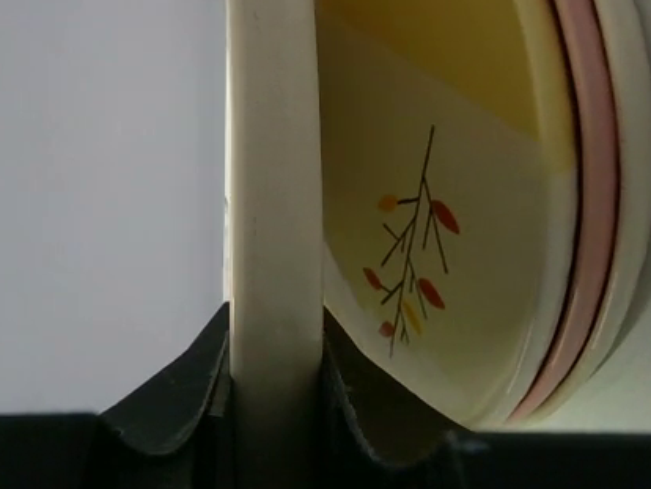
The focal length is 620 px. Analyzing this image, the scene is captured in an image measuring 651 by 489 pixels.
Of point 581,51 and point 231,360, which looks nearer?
point 231,360

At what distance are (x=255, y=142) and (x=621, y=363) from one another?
120 mm

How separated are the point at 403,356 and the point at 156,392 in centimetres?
9.6

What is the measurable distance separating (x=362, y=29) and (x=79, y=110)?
0.410 m

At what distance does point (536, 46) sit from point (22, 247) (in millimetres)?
581

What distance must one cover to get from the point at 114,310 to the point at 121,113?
280mm

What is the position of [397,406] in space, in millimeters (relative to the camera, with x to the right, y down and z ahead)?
(10, 23, 88)

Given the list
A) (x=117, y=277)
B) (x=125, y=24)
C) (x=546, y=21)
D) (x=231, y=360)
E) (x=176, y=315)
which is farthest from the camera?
(x=176, y=315)

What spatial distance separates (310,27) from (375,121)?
6.1cm

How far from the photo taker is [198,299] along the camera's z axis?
75.7 centimetres

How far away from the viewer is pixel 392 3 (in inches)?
5.87

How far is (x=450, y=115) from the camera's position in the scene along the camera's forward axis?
141 mm

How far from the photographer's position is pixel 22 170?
1.723ft

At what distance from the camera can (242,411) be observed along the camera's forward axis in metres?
0.097

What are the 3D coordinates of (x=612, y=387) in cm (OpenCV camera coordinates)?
(7.6, 3.8, 17.1)

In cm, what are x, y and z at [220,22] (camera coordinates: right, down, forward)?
(-8.5, -18.0, 49.2)

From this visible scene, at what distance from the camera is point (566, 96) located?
12.4cm

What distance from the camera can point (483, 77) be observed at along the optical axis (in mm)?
131

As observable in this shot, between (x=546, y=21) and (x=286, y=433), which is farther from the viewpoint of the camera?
(x=546, y=21)

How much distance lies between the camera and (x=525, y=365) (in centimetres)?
14.7

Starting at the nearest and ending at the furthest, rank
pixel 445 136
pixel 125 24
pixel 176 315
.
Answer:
pixel 445 136
pixel 125 24
pixel 176 315

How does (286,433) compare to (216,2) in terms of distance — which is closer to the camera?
(286,433)

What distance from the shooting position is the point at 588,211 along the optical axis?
5.16 inches
